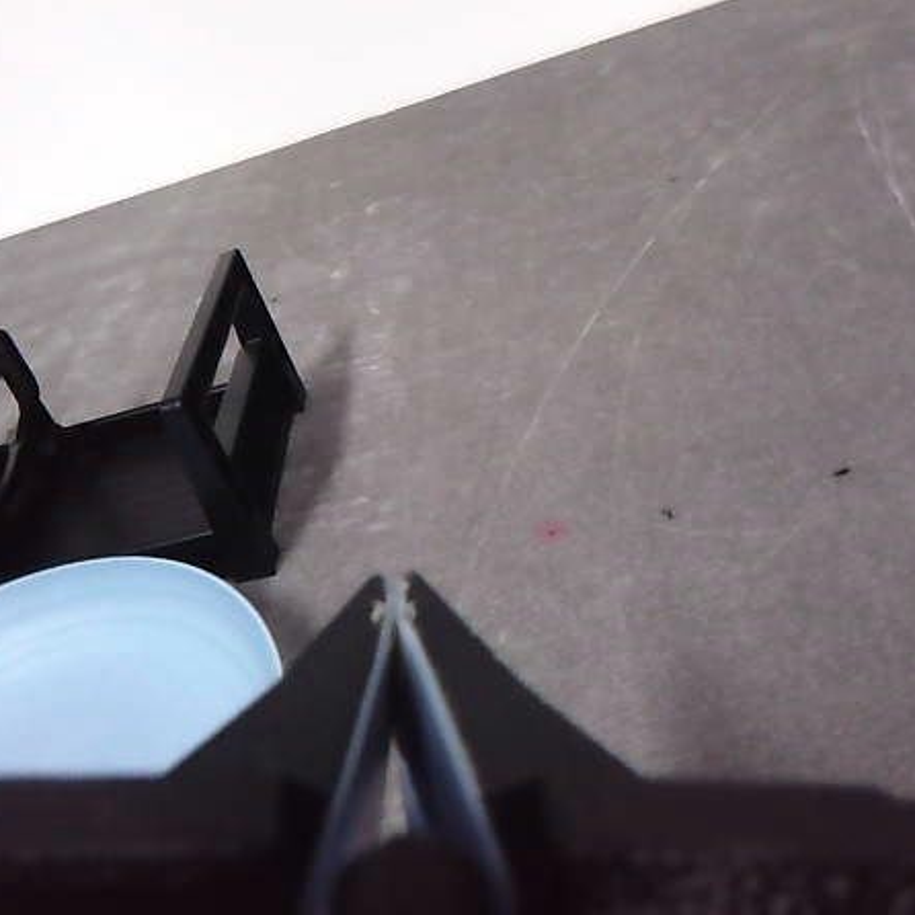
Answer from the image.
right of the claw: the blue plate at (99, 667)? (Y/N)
N.
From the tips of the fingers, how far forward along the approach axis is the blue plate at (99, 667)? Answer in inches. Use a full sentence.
Projected onto the approach axis, the distance from the fingertips to the blue plate at (99, 667) comes to 6.1 inches.
